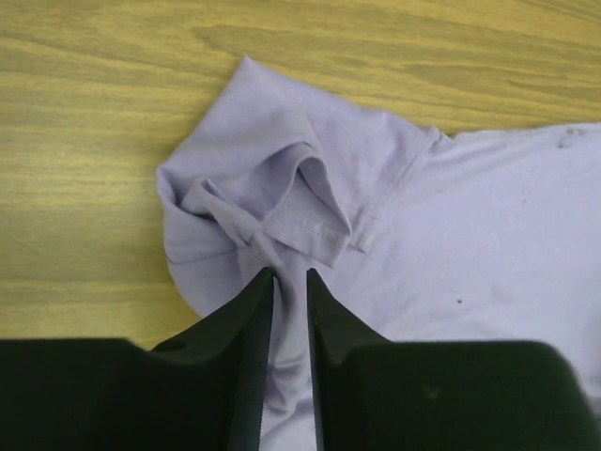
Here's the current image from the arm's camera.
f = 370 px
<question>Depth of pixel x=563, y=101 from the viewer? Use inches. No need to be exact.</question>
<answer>~10 inches</answer>
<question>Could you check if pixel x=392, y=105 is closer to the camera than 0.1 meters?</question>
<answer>no</answer>
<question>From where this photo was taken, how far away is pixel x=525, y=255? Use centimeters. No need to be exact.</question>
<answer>~26 centimeters</answer>
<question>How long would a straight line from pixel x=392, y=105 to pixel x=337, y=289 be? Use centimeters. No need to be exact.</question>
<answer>~11 centimeters</answer>
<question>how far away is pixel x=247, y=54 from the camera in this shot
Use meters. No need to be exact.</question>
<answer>~0.18 meters</answer>
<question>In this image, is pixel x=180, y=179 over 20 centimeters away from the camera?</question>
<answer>no</answer>
